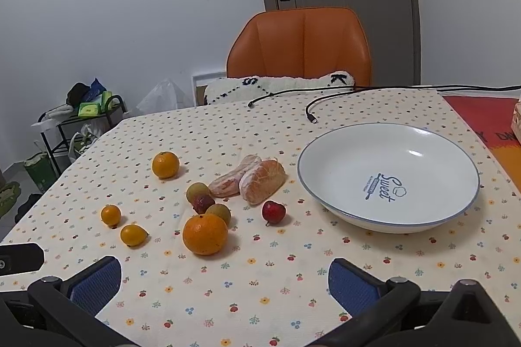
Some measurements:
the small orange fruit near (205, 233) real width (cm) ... 4.5
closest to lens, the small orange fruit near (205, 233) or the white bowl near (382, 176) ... small orange fruit
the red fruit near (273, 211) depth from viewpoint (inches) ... 12.8
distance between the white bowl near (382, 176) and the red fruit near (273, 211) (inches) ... 5.8
